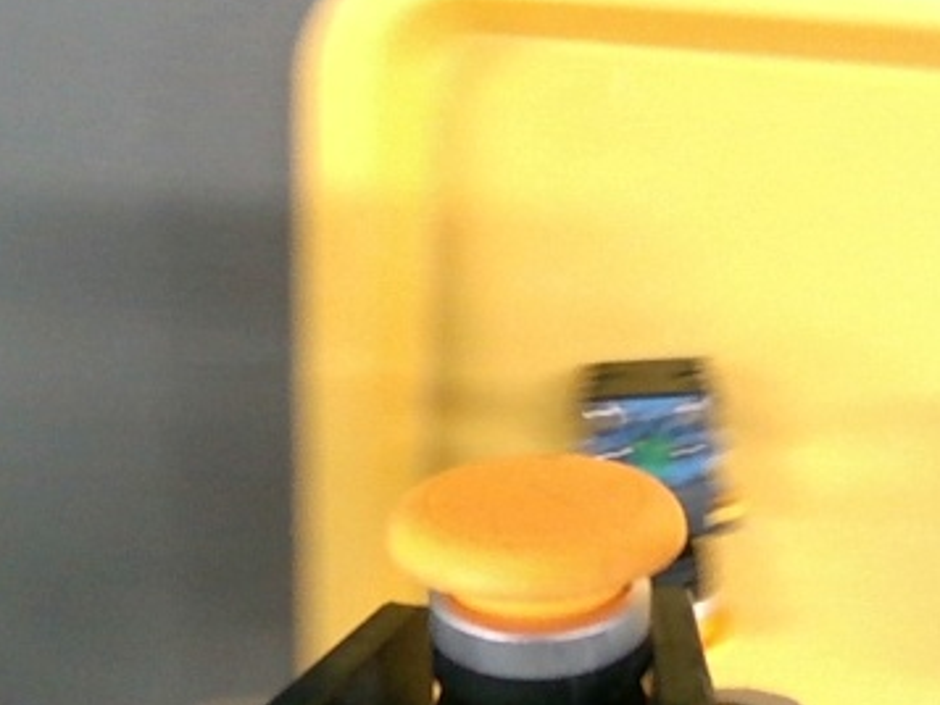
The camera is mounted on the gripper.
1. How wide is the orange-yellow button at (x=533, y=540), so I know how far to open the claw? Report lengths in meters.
That'd be about 0.038 m.
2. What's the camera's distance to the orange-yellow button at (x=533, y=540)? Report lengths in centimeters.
The orange-yellow button at (x=533, y=540) sits about 13.0 cm away.
